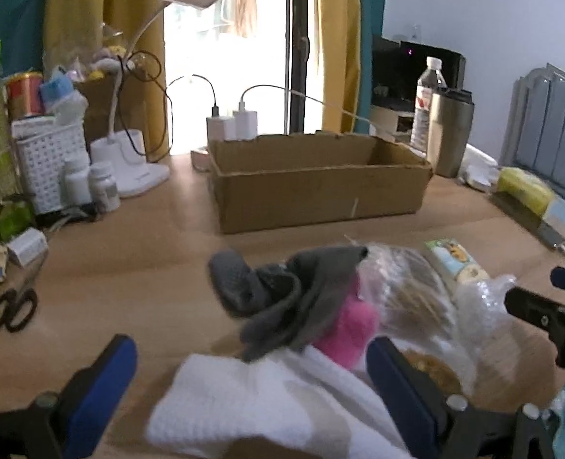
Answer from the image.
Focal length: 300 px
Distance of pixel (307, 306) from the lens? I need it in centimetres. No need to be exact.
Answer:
roughly 17 cm
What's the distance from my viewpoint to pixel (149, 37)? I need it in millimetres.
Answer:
roughly 456 mm
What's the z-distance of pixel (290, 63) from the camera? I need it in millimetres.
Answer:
roughly 1221 mm
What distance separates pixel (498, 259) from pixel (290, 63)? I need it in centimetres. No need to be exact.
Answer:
roughly 124 cm
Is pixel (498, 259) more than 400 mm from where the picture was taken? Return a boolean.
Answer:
false
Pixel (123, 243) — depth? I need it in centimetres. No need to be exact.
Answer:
roughly 28 cm
